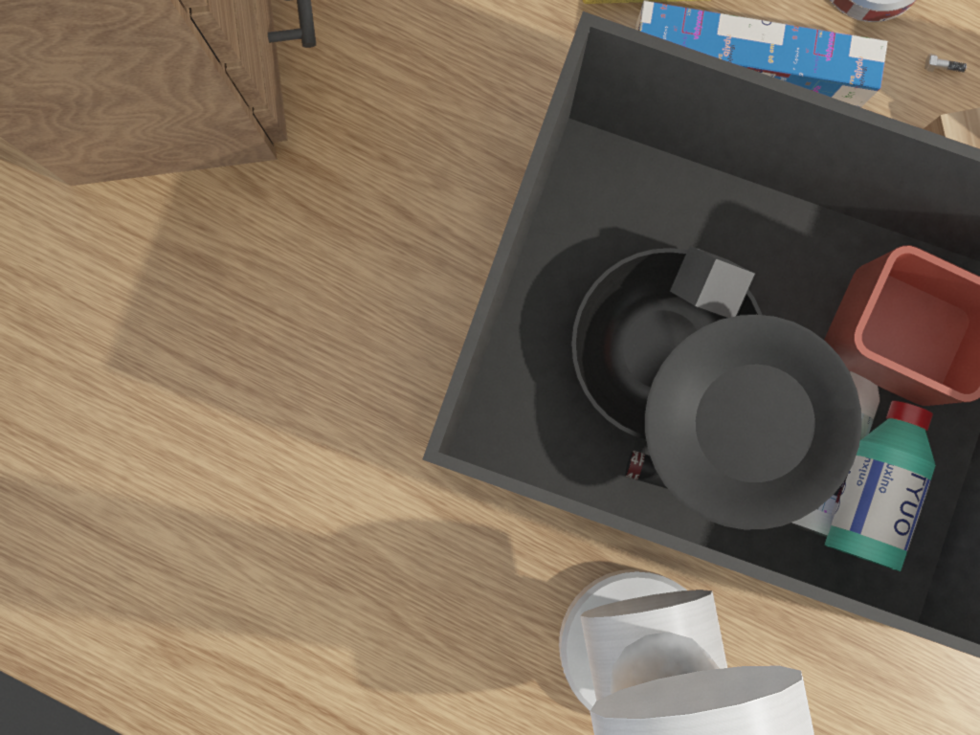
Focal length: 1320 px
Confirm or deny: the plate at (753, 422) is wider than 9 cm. yep
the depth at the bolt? The camera is separated from the bolt by 104.9 cm.
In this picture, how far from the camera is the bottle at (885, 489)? The camera is separated from the bottle at (885, 489) by 93.9 cm.
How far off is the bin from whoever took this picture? Measured from the camera, the bin is 99.2 cm away.
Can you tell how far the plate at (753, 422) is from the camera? The camera sees the plate at (753, 422) at a depth of 93.9 cm.
